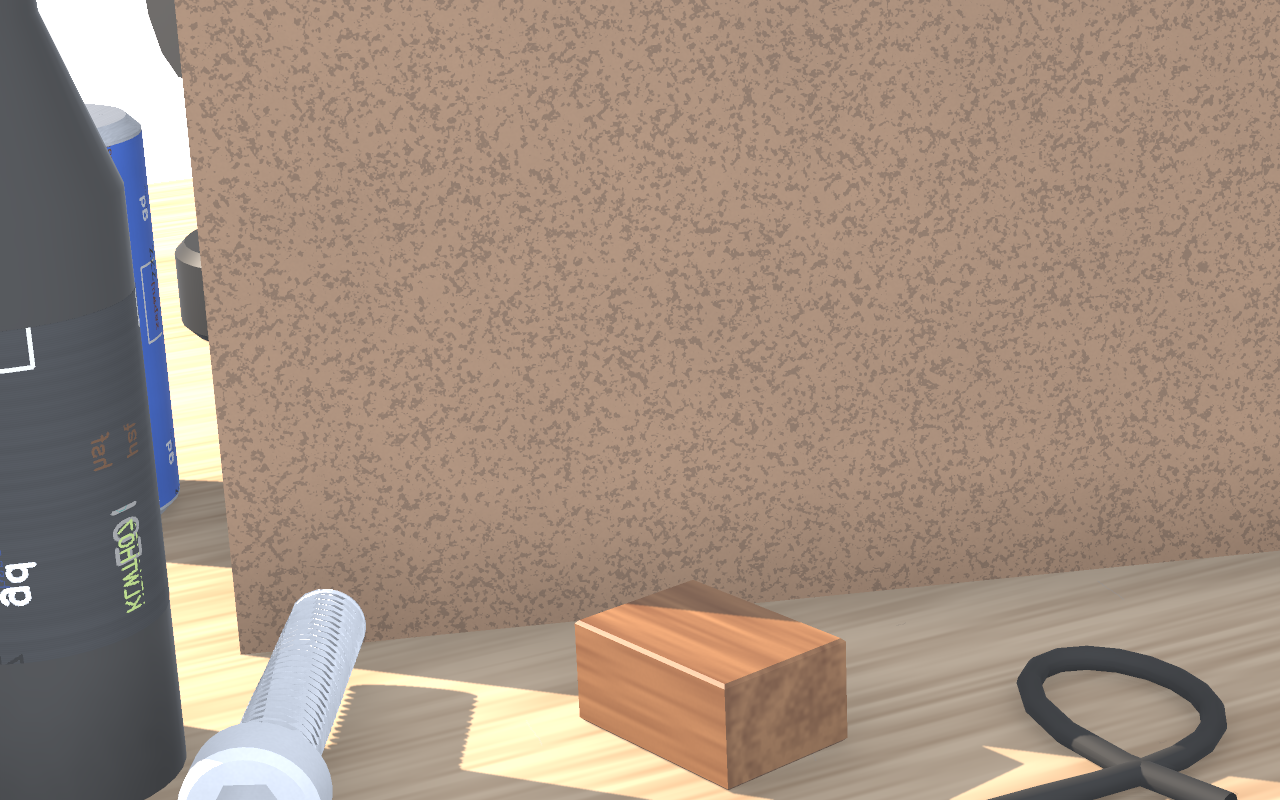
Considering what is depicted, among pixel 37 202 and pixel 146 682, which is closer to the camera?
pixel 37 202

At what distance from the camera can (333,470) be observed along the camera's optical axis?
607 millimetres

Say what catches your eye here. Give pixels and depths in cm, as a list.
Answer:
- bolt (286,711): 52.4 cm

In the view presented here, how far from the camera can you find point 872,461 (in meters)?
0.63

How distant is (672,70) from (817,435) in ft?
0.35

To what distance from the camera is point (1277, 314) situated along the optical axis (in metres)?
0.64

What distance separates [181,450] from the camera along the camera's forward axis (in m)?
0.78

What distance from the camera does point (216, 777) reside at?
0.49 metres

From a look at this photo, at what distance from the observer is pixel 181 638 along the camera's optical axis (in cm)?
63.0

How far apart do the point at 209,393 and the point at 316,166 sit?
10.91 inches

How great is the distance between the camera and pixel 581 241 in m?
0.60

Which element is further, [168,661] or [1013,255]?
[1013,255]

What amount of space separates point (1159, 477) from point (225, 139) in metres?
0.27

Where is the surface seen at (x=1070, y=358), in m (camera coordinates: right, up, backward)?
(0.115, 0.011, -0.630)

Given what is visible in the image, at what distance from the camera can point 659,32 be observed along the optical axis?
0.59 meters

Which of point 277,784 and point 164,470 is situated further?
point 164,470

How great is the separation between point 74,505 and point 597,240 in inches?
6.14

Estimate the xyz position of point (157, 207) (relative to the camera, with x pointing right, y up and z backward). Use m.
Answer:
(-0.234, 0.094, -1.148)
